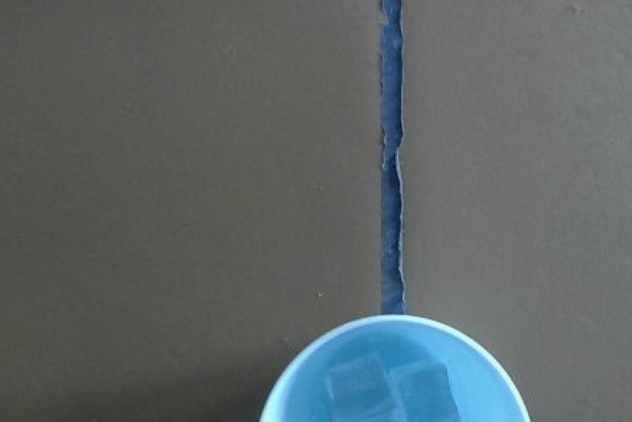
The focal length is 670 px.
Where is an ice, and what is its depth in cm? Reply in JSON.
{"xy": [422, 383], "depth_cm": 25.7}
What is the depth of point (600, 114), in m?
0.281
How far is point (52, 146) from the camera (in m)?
0.282
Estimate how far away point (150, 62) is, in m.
0.287
